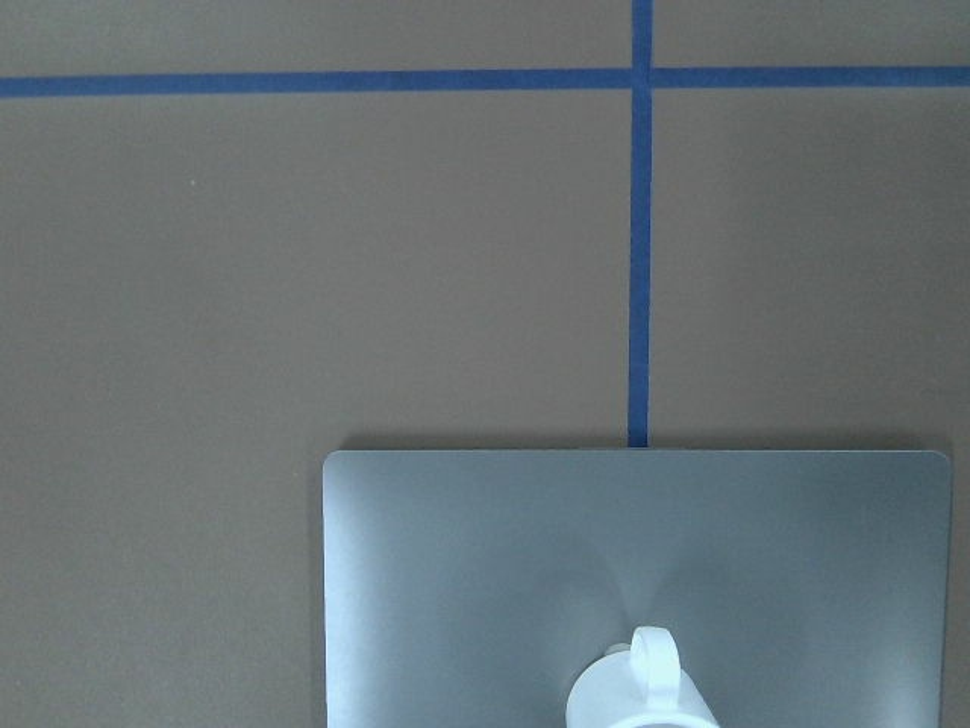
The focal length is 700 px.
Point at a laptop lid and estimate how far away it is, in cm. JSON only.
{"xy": [607, 560], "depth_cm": 34.7}
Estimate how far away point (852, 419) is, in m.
0.345
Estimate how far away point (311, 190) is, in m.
0.347
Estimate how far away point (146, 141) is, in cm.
34.7
